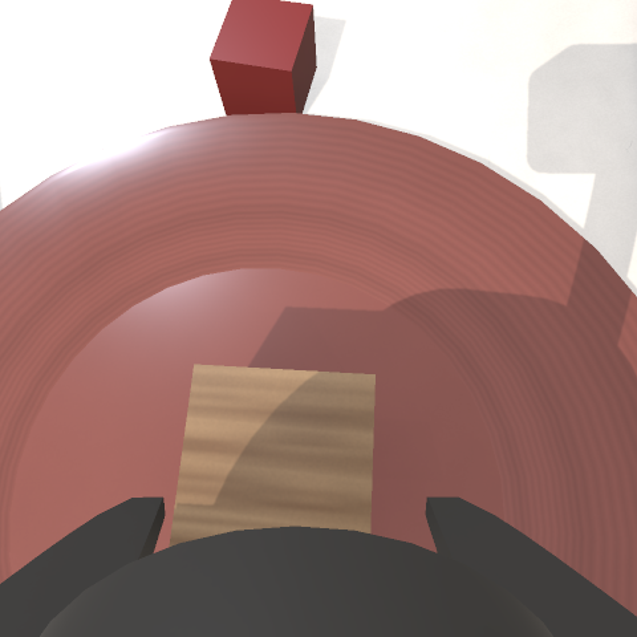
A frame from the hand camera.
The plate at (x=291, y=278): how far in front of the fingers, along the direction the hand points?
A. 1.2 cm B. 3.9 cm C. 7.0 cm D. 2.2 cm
C.
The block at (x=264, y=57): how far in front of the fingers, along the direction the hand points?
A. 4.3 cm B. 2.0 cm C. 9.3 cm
C.
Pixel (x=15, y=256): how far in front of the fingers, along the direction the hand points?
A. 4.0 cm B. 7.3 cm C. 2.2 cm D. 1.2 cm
B.
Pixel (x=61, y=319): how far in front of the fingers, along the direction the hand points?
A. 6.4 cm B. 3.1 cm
A.
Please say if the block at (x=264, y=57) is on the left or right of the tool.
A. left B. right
A.
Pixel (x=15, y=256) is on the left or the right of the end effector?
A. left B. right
A.
